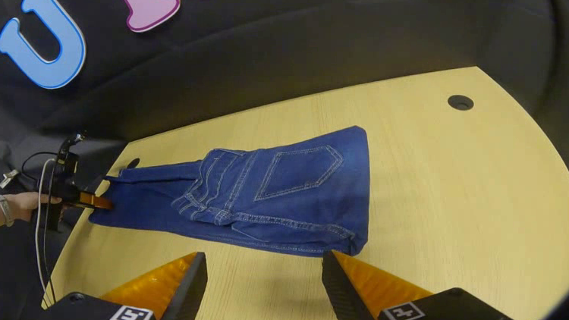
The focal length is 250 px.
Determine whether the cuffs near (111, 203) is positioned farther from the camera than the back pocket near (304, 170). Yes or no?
yes
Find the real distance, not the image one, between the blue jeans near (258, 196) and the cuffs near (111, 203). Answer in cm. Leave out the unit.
44.0
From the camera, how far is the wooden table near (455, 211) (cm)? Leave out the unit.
25.6
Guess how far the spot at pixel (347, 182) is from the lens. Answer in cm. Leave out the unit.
31.9
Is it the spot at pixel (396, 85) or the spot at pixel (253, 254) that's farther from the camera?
spot at pixel (396, 85)
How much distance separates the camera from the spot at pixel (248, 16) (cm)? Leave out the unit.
35.7
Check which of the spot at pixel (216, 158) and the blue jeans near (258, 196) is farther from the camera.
spot at pixel (216, 158)
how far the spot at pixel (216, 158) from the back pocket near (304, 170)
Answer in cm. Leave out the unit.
18.8
